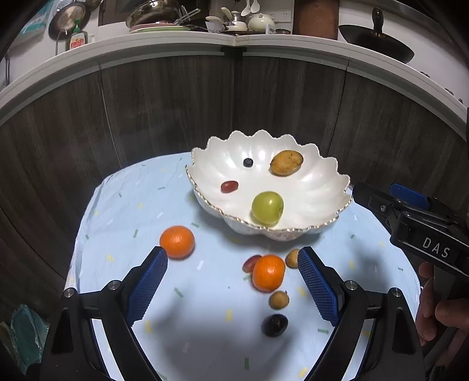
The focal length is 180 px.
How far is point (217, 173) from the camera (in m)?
0.354
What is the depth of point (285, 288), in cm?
20.1
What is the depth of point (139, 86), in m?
0.347
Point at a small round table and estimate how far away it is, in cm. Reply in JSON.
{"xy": [117, 205], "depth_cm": 29.2}
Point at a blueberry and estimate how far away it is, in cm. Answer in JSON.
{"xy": [247, 161], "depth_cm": 38.5}
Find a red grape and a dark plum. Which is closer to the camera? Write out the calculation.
Red grape: at (229, 185), depth ≈ 31.8 cm
Dark plum: at (274, 324), depth ≈ 14.9 cm
Comparison: 14.9 < 31.8
Closer: dark plum
